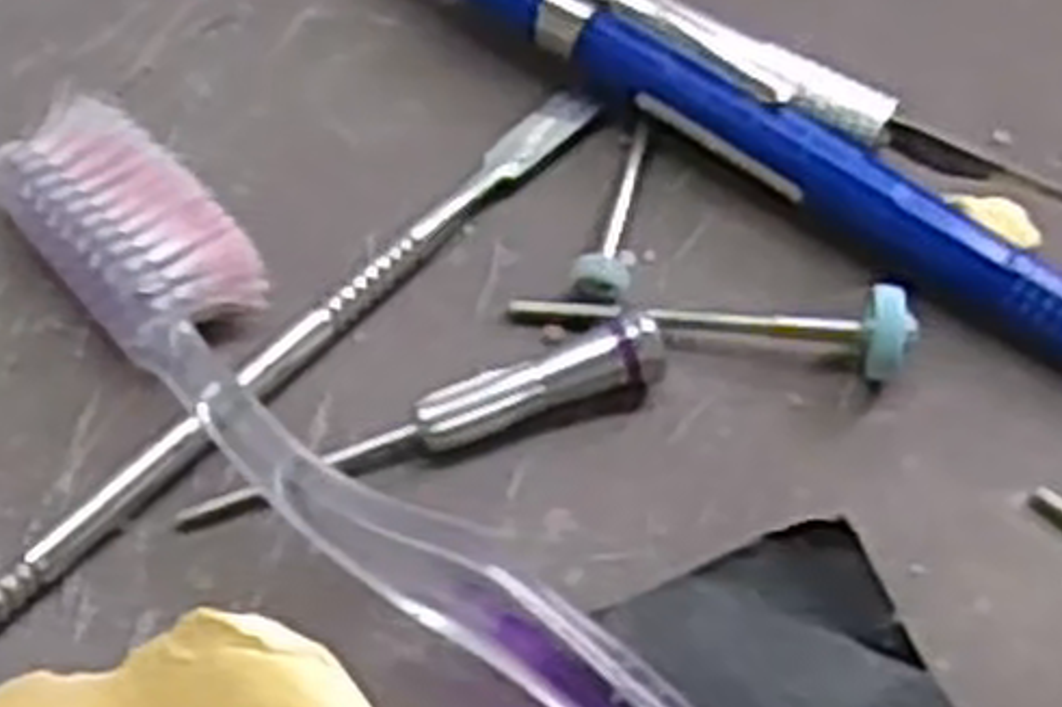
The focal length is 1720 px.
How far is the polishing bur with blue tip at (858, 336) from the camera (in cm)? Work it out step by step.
Opposite edges: (508, 319), (909, 299)
Real span ~ 4.8 cm
Span in the image = sqrt((909 - 508)**2 + (319 - 299)**2) = 401 px
Depth = focal length * real span / span in the image = 1720 * 4.8 / 401 = 20.6 cm
